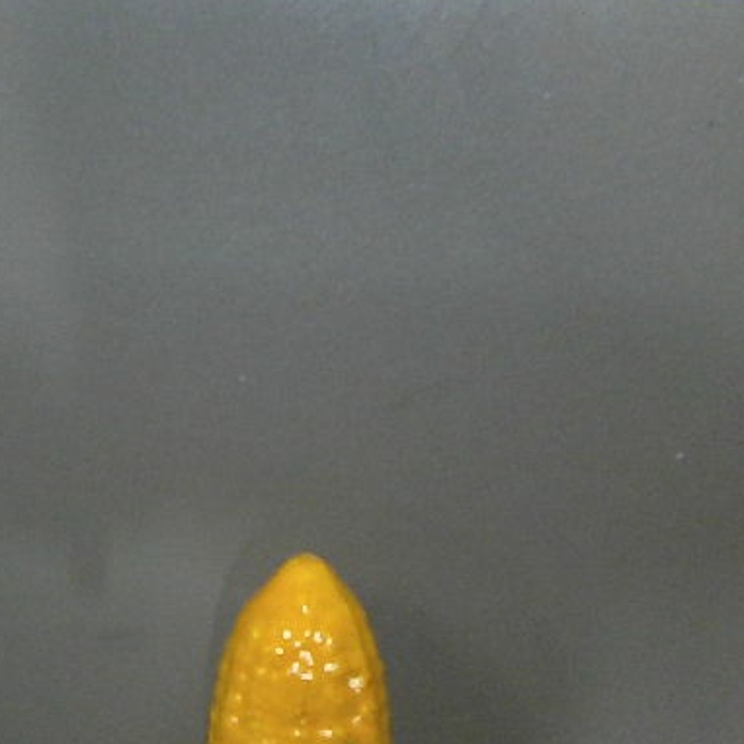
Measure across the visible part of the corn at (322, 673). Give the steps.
Physical size ~ 3.4 cm
Opposite edges: (219, 673), (383, 673)
Apparent size = 383 - 219 = 164 px
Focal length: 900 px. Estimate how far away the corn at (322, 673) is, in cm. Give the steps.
Depth = focal length * physical size / apparent size = 900 * 3.4 / 164 = 18.7 cm
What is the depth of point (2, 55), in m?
0.229
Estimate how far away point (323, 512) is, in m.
0.219
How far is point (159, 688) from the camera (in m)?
0.219
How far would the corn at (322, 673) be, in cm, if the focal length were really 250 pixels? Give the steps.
Depth = focal length * physical size / apparent size = 250 * 3.4 / 164 = 5.2 cm
